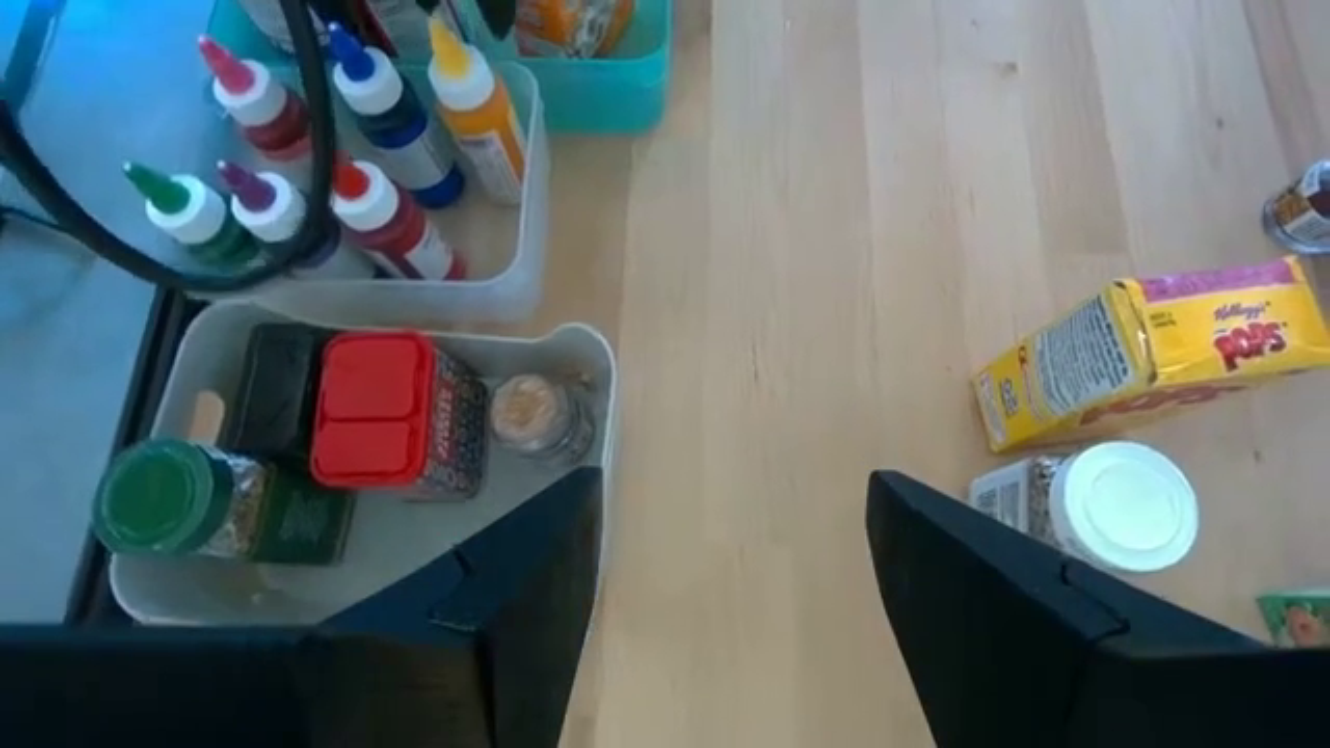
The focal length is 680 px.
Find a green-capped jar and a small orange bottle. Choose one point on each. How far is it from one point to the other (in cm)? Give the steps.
Green-capped jar: at (192, 499), depth ≈ 24.2 cm
Small orange bottle: at (479, 113), depth ≈ 32.4 cm
Difference in the image plane ≈ 19.1 cm
Depth difference = 32.4 - 24.2 = 8.2 cm
Total distance = sqrt(difference in the image plane^2 + depth difference^2) = sqrt(19.1^2 + 8.2^2) = 20.8 cm
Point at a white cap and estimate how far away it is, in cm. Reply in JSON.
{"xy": [1125, 512], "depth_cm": 22.9}
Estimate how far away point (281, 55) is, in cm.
37.2
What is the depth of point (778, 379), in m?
0.360
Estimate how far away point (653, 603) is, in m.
0.330
